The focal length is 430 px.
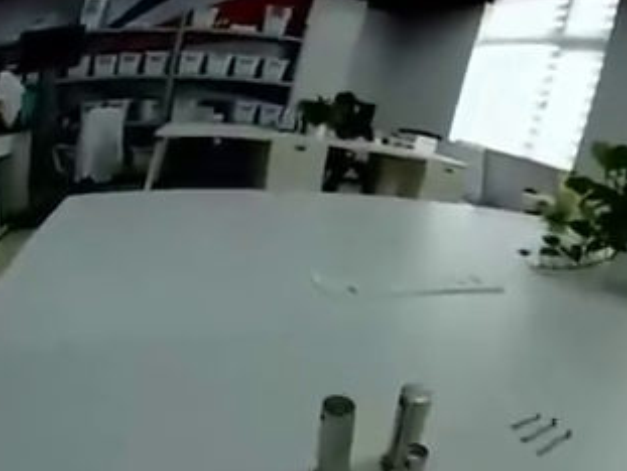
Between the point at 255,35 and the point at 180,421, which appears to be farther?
the point at 255,35

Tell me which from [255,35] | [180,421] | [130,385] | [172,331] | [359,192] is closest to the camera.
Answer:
[180,421]

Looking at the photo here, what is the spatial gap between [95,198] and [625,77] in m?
3.139

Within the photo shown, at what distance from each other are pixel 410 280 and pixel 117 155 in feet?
12.924

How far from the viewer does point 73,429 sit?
0.846ft

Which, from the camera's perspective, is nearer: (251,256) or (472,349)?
(472,349)

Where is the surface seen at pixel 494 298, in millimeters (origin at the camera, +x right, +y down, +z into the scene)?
(260, 87, 570)

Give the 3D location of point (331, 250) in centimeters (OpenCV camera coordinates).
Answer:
(2.9, 2.4, 67.8)

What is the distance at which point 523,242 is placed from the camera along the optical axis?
3.135 ft

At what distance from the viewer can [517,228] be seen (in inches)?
43.64

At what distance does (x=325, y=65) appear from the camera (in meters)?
5.351

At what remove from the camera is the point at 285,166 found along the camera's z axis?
3.026 meters

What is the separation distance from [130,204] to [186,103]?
458.6cm

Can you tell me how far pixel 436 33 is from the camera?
4.832m

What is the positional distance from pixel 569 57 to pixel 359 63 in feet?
9.977

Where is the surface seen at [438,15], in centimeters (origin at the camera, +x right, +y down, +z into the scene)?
(133.8, -290.4, 481.9)

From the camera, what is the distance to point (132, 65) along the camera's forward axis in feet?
15.164

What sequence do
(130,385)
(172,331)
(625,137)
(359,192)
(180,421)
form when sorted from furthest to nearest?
(359,192), (625,137), (172,331), (130,385), (180,421)

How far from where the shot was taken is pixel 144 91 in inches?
187.81

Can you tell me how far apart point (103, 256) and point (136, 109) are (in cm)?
491.7

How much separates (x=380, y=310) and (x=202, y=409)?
0.255 m

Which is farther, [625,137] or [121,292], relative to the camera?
[625,137]

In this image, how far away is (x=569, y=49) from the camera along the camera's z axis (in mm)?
2944
